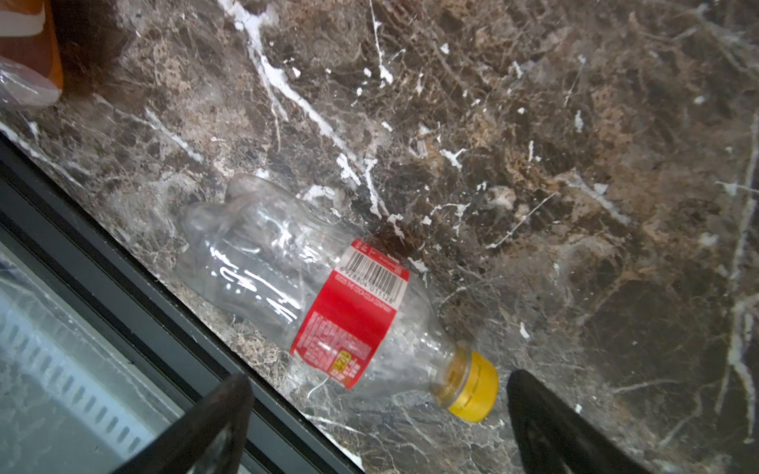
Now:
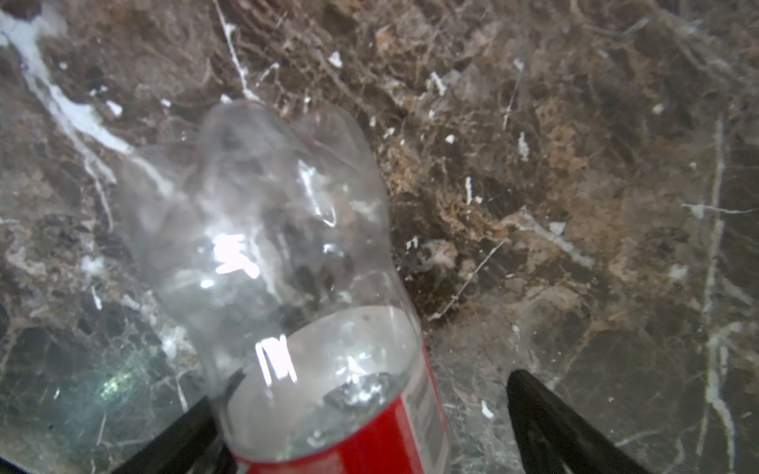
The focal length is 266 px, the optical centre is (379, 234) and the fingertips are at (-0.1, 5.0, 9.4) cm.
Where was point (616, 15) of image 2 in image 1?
[668, 25]
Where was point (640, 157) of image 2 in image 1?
[679, 138]
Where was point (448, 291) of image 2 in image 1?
[504, 227]
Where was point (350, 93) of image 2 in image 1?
[451, 72]
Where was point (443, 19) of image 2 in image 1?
[527, 23]
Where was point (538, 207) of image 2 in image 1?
[585, 170]
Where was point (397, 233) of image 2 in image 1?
[471, 177]
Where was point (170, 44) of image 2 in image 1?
[338, 33]
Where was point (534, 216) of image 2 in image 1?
[582, 176]
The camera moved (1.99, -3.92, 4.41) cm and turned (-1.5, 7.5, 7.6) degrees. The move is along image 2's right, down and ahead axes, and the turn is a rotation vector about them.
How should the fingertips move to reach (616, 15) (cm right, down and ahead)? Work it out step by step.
Match in image 1: (668, 25)
Lens distortion: small
With the camera's turn undone = (668, 25) rotated by (1.5, -7.5, -7.6) degrees = (580, 7)
Parallax in x = 580 − 616 = -36 px
Pixels from centre = 580 − 379 = 201 px
Depth = (focal length × move right − pixels from centre × move ahead) / parallax = (266 × 1.99 − 201 × 4.41) / (-36) = (529.34 − 886.41) / (-36) = -357.07 / (-36) = 9.9 cm
Right of the camera ≈ 8.9 cm
Down from the camera ≈ -7.7 cm
From the fingertips = (right, down, depth) − fingertips = (8.9, -7.7, 9.9) − (-0.1, 5.0, 9.4) = (9.0, -12.7, 0.5) cm
If I closed now, would that point be between the fingertips? no
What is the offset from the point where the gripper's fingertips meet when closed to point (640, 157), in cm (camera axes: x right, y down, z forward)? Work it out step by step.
Match in image 1: (679, 138)
Lens distortion: small
With the camera's turn undone = (679, 138) rotated by (1.5, -7.5, -7.6) degrees = (599, 110)
Parallax in y = 110 − 157 = -47 px
Pixels from centre = 110 − 234 = -124 px
Depth = (focal length × move down − pixels from centre × move ahead) / parallax = (266 × (-3.92) − (-124) × 4.41) / (-47) = (-1042.72 − (-546.84)) / (-47) = -495.88 / (-47) = 10.6 cm
Right of the camera ≈ 10.5 cm
Down from the camera ≈ -2.8 cm
From the fingertips = (right, down, depth) − fingertips = (10.5, -2.8, 10.6) − (-0.1, 5.0, 9.4) = (10.6, -7.8, 1.2) cm
If I closed now, would that point be between the fingertips? no
